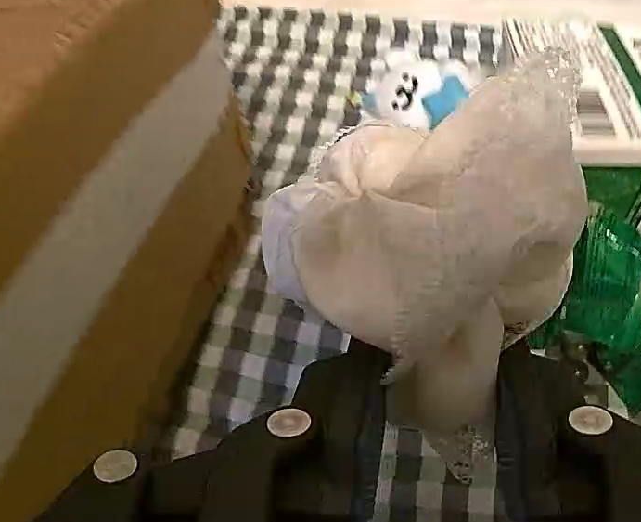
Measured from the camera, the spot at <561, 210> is 3.4 inches away.
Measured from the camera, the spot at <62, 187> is 5.1 inches away.
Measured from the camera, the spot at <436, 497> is 7.7 inches away.
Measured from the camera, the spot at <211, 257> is 8.6 inches away.
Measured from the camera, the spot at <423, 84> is 10.4 inches away.
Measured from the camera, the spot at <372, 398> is 3.6 inches away.
